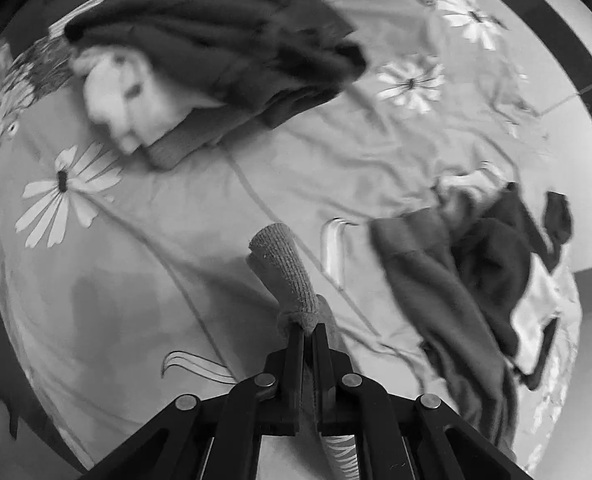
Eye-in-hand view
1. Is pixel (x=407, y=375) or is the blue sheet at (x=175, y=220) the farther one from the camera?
pixel (x=407, y=375)
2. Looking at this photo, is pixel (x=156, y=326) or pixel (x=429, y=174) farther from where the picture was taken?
pixel (x=429, y=174)
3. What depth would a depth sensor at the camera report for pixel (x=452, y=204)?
approx. 33.0 cm
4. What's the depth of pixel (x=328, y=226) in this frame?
approx. 28.7 cm
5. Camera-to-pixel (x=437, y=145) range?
approx. 34.1 cm
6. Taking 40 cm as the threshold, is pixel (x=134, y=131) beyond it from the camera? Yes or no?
no
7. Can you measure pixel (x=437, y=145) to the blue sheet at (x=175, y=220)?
approx. 38.2 cm
